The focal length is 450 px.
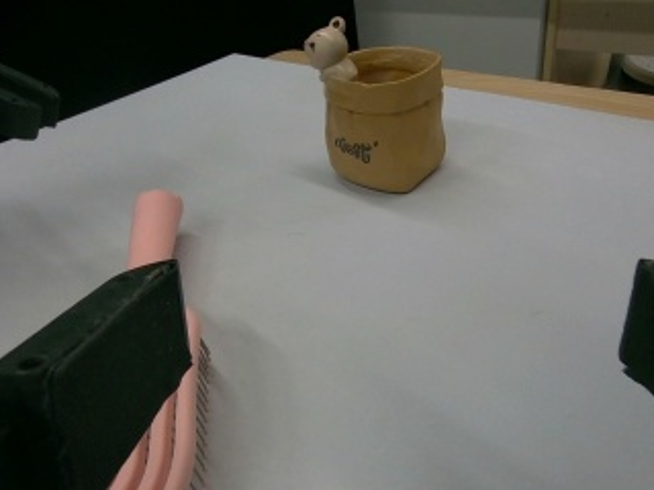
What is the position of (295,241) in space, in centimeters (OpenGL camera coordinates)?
(-1.9, 0.2, -28.2)

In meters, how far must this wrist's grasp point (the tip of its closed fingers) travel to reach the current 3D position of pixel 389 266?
0.14

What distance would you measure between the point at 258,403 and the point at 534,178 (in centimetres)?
22.2

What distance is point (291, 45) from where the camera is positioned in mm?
1675

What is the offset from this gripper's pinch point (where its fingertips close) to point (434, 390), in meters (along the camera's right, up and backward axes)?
(0.027, -0.054, -0.070)

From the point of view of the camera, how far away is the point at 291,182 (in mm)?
342

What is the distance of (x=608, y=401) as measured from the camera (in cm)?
16.1

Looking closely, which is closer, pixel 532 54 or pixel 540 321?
pixel 540 321

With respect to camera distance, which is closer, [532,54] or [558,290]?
[558,290]

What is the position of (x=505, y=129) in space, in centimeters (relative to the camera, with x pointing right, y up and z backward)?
(14.4, 9.3, -34.7)

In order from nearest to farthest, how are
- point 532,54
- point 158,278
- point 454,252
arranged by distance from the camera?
point 158,278
point 454,252
point 532,54

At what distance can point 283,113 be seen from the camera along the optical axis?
46.0 centimetres

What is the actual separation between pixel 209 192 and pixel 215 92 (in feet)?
0.81

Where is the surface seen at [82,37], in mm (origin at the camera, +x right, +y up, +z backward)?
(-634, 542, -1205)

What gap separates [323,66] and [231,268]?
0.451ft

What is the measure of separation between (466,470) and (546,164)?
22.2 cm

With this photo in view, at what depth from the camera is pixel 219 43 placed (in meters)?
1.49

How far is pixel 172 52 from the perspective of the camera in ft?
4.54

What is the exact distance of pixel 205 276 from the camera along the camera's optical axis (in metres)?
0.27

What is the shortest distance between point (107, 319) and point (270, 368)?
149 mm

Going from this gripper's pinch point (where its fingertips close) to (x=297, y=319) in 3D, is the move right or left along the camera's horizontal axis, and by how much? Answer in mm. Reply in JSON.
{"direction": "left", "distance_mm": 33}

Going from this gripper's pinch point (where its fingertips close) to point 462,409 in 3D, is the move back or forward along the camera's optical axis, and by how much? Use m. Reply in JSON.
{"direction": "forward", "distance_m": 0.061}

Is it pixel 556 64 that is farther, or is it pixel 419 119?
pixel 556 64

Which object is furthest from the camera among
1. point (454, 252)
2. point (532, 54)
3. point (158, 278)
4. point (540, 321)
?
point (532, 54)

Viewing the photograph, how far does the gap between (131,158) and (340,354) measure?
328 millimetres

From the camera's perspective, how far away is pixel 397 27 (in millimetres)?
1609

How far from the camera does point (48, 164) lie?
0.47m
